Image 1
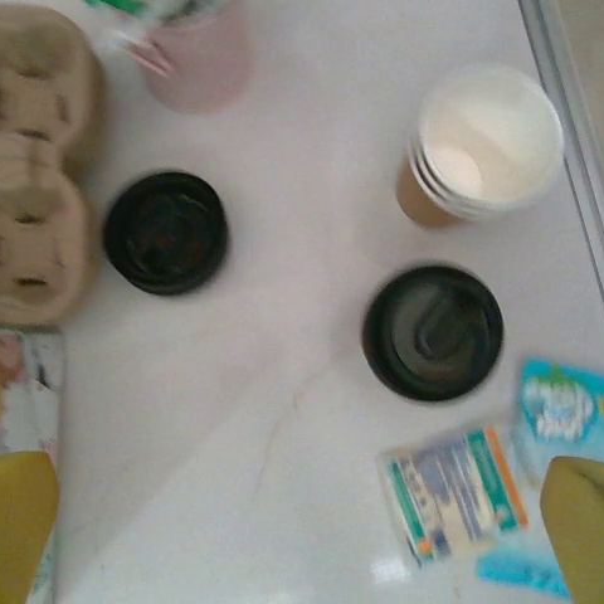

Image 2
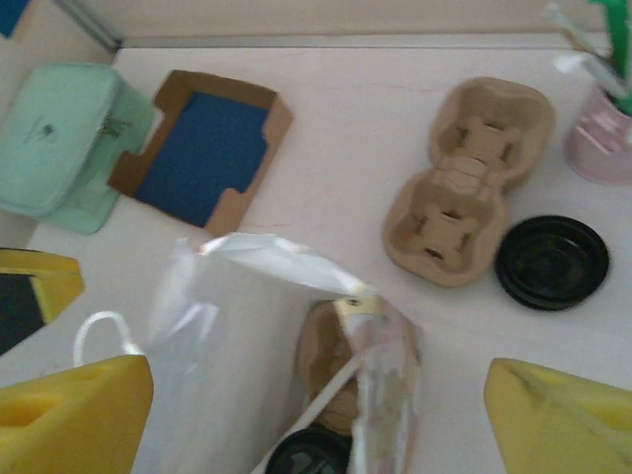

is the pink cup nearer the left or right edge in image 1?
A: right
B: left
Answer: B
